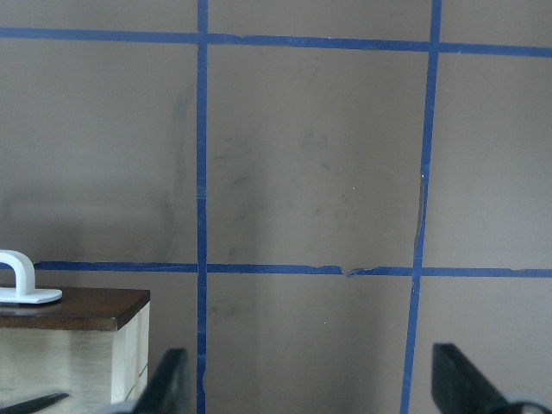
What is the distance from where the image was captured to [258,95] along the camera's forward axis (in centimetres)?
41.2

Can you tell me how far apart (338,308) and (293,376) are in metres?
0.096

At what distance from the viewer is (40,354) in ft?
1.068

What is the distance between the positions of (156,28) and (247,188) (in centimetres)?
18.4

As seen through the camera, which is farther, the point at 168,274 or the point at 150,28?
the point at 168,274

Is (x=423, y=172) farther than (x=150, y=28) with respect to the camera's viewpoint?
Yes

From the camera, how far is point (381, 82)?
414mm

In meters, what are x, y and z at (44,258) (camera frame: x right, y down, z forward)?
(-0.255, 0.058, 0.428)

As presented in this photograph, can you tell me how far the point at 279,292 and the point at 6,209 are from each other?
304mm

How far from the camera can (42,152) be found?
412 mm

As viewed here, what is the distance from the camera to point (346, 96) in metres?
0.415

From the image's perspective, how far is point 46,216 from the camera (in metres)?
0.422

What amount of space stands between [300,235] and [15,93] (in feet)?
1.076

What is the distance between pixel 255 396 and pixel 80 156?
12.95 inches

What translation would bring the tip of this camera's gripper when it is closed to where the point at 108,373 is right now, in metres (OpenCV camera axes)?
(-0.154, 0.080, 0.170)

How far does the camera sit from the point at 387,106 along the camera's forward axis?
418mm

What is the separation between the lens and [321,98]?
1.360ft

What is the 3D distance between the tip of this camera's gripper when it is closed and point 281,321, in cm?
29.8

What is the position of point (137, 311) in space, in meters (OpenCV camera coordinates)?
(-0.109, 0.082, 0.304)

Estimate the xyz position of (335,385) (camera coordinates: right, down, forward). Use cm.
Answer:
(6.3, 21.0, 46.3)

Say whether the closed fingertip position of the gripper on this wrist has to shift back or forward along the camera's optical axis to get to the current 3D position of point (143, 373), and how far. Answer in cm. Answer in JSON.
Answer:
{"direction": "forward", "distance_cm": 17.0}

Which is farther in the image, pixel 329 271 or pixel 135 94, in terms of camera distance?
pixel 329 271

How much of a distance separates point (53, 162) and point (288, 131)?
0.808ft

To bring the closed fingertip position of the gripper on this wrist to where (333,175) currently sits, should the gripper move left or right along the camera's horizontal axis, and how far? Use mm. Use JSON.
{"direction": "right", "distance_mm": 45}

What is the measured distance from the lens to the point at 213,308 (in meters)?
0.444
